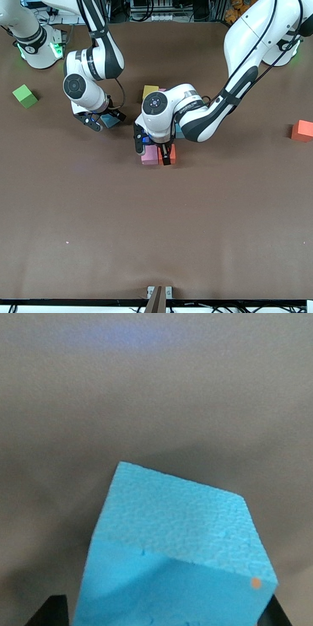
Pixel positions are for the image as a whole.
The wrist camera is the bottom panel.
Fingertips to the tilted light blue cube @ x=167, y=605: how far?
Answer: 0.068 metres
